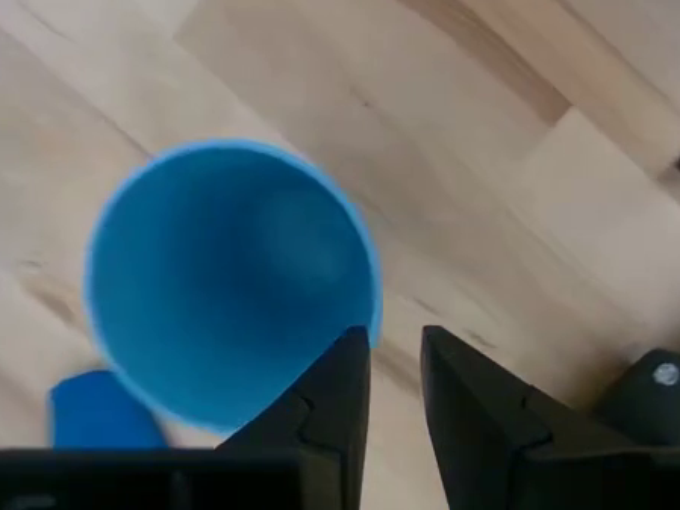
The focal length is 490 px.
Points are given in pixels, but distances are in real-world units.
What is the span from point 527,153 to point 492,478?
16.8cm

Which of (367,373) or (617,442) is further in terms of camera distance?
(367,373)

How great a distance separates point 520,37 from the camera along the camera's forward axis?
20.2 centimetres

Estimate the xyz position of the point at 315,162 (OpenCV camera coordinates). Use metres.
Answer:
(-0.010, -0.040, 0.215)

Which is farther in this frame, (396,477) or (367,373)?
(396,477)

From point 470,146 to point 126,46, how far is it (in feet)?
0.505

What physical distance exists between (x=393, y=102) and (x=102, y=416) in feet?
0.620

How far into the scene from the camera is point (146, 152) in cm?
22.0

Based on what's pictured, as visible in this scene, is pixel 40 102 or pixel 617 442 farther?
pixel 40 102

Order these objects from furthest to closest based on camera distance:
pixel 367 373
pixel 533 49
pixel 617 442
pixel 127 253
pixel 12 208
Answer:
pixel 12 208 > pixel 533 49 > pixel 127 253 > pixel 367 373 > pixel 617 442

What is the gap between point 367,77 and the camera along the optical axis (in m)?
0.209

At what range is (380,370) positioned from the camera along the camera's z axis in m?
0.226

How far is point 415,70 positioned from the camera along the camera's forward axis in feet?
0.679

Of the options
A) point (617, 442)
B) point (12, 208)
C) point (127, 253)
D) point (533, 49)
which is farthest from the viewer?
point (12, 208)

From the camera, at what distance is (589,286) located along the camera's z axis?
0.212m

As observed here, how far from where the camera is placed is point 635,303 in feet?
0.695

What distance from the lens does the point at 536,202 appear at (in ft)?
0.689

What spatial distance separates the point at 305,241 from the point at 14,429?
17.3 cm

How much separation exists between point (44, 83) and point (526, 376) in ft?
0.822

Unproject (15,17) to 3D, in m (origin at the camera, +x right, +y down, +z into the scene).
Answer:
(-0.139, -0.102, 0.216)

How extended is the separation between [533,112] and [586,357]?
0.365 ft

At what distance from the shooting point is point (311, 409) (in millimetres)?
68

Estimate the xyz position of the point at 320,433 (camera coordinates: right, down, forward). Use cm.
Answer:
(-0.2, 2.3, 6.2)
